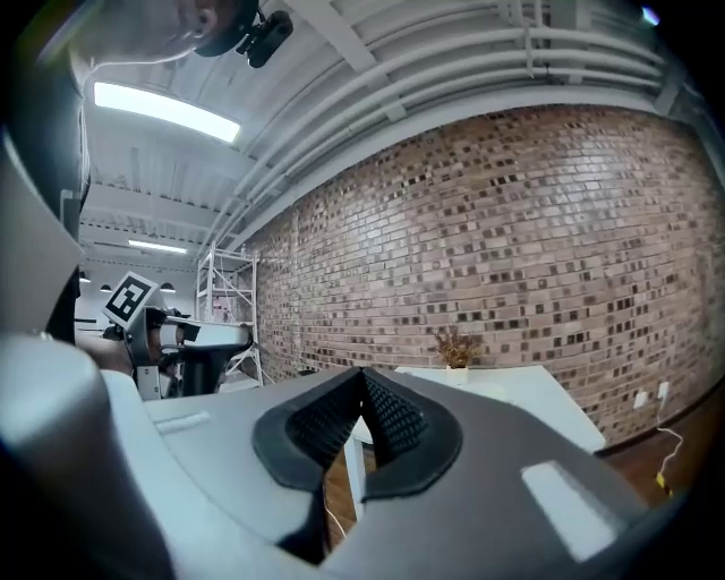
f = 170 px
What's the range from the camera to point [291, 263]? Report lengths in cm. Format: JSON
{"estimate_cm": 168}
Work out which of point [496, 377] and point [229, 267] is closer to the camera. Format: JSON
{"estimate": "point [496, 377]"}
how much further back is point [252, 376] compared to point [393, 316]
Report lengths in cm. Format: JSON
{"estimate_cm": 97}
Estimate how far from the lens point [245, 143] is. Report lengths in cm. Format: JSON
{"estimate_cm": 138}
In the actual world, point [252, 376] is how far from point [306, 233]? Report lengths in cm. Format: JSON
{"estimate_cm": 212}
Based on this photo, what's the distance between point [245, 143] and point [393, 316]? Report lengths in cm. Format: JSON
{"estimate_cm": 240}
